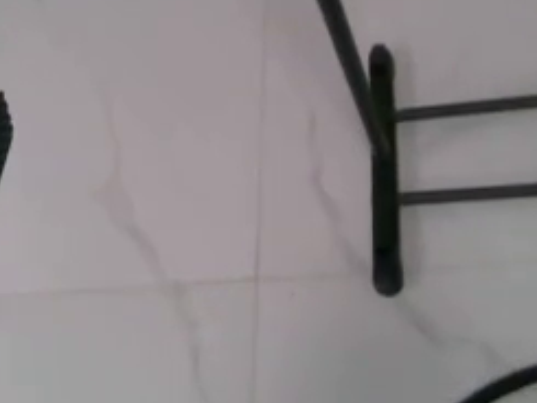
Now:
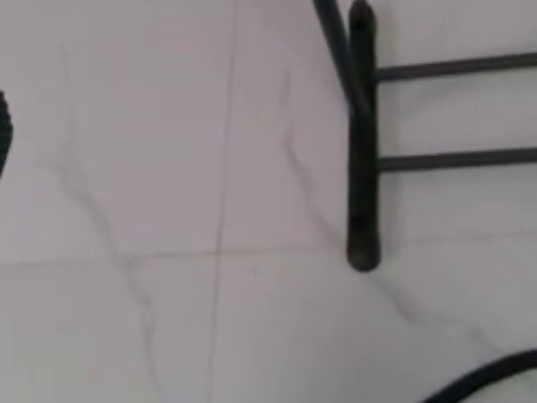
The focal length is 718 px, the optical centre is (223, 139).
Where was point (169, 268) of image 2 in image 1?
[212, 294]
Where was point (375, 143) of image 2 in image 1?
[396, 178]
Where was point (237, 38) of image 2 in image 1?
[266, 78]
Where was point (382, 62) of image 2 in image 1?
[401, 103]
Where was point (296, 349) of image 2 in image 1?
[330, 367]
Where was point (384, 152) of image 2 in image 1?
[405, 186]
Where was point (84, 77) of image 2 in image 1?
[125, 115]
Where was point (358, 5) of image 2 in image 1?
[377, 49]
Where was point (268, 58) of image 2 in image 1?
[295, 97]
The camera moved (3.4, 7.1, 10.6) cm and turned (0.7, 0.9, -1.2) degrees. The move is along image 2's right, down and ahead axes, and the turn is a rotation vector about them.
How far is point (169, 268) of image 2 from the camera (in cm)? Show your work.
Match in image 1: (212, 294)
Lens distortion: small
With the camera's turn undone = (212, 294) rotated by (-0.7, -0.9, 1.2) degrees = (197, 303)
Disparity in y = 303 - 268 = 35 px
Pixels from centre = 303 - 139 = 164 px
Depth = (focal length * move down - pixels from centre * move ahead) / disparity = (718 * 7.1 - 164 * 10.6) / 35 = (5097.8 - 1738.4) / 35 = 3359.4 / 35 = 96.0 cm
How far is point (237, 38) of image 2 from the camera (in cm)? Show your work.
Match in image 1: (266, 78)
Lens distortion: small
With the camera's turn undone = (266, 78) rotated by (-0.7, -0.9, 1.2) degrees = (256, 88)
Disparity in y = 88 - 38 = 50 px
Pixels from centre = 88 - 139 = -51 px
Depth = (focal length * move down - pixels from centre * move ahead) / disparity = (718 * 7.1 - (-51) * 10.6) / 50 = (5097.8 - (-540.6)) / 50 = 5638.4 / 50 = 112.8 cm
